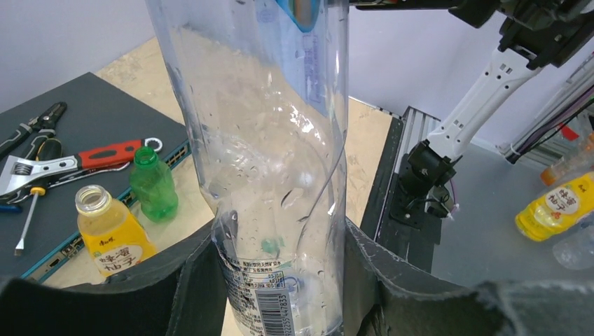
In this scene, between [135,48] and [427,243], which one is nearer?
[427,243]

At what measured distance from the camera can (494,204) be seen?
69.7 centimetres

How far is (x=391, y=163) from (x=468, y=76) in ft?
0.965

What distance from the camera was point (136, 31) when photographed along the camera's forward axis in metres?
0.777

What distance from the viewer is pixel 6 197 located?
1.405ft

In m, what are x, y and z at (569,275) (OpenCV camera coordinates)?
(0.554, 0.219, 0.618)

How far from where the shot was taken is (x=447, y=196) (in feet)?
2.167

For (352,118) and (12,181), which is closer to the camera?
(12,181)

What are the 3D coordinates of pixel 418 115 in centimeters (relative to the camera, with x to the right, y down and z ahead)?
(33.4, -15.2, 85.5)

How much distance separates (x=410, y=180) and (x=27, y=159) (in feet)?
2.263

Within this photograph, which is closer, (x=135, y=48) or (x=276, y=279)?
(x=276, y=279)

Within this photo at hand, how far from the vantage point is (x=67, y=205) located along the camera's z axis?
46.0 centimetres

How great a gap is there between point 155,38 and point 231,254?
2.995 feet

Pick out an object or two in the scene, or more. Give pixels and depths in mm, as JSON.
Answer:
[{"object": "dark mat", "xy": [106, 113], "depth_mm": 585}, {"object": "small green plastic bottle", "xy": [153, 185], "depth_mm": 444}, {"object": "orange-yellow plastic bottle", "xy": [113, 234], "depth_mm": 335}, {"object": "blue label", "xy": [312, 66], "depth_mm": 87}, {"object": "red-handled wrench", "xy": [98, 156], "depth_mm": 496}]

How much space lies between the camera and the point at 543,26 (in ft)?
0.736

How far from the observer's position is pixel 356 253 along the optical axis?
3.66 inches

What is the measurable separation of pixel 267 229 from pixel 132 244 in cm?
33.6

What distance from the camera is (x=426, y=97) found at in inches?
32.47
